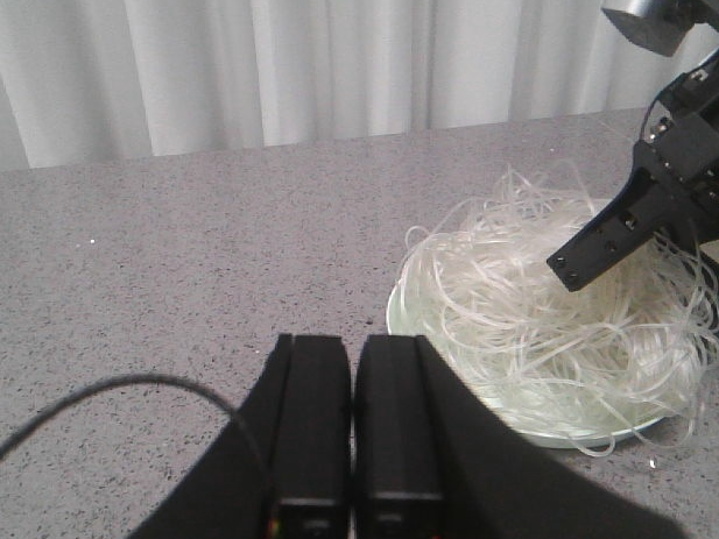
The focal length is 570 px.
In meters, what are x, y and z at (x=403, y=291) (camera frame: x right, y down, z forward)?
(0.029, 0.014, 0.372)

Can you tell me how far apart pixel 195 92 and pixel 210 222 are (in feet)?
0.650

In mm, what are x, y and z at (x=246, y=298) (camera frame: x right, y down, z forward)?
(-85, 22, 428)

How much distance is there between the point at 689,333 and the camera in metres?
0.317

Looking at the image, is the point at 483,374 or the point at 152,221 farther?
the point at 152,221

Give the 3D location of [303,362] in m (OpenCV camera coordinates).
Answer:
(-0.010, 0.017, 0.105)

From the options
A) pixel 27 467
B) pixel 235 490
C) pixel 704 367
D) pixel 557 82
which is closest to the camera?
pixel 235 490

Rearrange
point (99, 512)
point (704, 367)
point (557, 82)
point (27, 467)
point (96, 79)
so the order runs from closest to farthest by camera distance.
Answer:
1. point (99, 512)
2. point (27, 467)
3. point (704, 367)
4. point (96, 79)
5. point (557, 82)

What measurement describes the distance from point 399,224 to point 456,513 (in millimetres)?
451

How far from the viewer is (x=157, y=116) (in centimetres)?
63.3

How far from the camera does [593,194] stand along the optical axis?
22.62 inches

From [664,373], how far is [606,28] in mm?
527

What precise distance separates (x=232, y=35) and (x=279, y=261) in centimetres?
30.2

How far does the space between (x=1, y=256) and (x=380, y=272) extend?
31.8 centimetres

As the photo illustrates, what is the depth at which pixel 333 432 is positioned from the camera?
0.087 meters

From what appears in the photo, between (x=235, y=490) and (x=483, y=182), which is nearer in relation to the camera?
(x=235, y=490)

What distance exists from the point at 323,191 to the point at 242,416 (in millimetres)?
500

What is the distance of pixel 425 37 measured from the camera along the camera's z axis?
0.657 m

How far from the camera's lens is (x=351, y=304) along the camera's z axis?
41.9cm

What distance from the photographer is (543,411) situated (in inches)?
12.15

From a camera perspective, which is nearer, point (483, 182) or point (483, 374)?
point (483, 374)

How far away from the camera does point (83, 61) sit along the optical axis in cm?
60.4

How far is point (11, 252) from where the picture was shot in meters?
0.488
